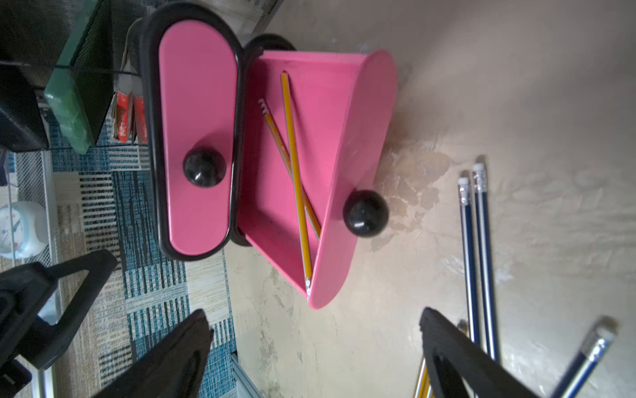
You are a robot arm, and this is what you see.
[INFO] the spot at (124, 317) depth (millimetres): 596
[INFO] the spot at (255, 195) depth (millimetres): 282
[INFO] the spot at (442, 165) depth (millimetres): 185
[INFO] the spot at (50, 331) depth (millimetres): 161
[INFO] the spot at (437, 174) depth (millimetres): 190
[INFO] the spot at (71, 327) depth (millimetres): 163
